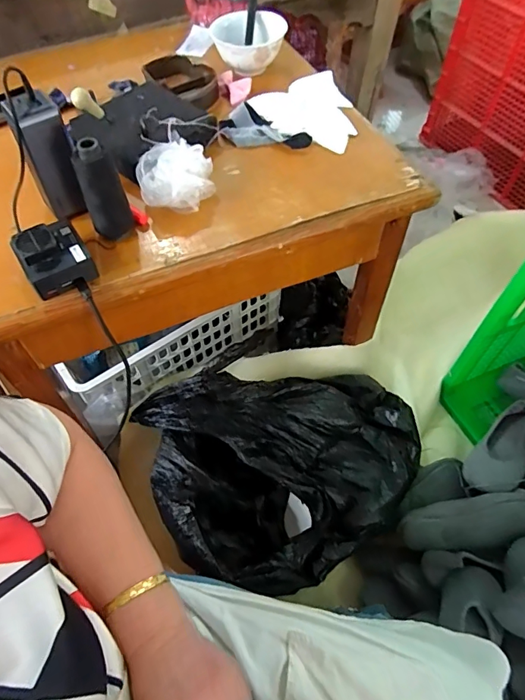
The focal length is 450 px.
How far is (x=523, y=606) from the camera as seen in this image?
0.64 metres

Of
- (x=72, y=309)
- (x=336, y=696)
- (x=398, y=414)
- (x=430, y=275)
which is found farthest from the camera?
(x=430, y=275)

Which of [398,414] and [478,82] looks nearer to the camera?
[398,414]

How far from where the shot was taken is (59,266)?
49.2cm

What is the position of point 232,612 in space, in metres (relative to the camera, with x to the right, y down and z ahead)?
(-0.031, 0.264, 0.435)

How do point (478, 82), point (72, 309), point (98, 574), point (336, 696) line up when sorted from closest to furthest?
point (98, 574) → point (336, 696) → point (72, 309) → point (478, 82)

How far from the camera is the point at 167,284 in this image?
0.54 metres

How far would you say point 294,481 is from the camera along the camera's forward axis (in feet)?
2.34

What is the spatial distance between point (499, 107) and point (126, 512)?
60.57 inches

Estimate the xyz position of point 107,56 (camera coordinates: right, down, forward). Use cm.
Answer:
(-28.4, -53.1, 84.6)

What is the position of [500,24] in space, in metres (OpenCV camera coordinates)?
(0.665, -0.906, 1.354)

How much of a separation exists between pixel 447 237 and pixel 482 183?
280mm

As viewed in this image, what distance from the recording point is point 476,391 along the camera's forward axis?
1063 millimetres

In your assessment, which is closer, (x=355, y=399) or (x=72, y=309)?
(x=72, y=309)

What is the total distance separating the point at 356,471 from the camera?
81.0 cm

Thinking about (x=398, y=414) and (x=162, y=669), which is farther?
(x=398, y=414)

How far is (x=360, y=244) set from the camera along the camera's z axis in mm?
651

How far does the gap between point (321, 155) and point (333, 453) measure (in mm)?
493

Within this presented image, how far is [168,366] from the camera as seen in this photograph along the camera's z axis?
3.057ft

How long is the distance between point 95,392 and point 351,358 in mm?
498

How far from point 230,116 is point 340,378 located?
1.637ft

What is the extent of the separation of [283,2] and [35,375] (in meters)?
0.96

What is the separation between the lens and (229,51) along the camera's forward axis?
0.72 meters
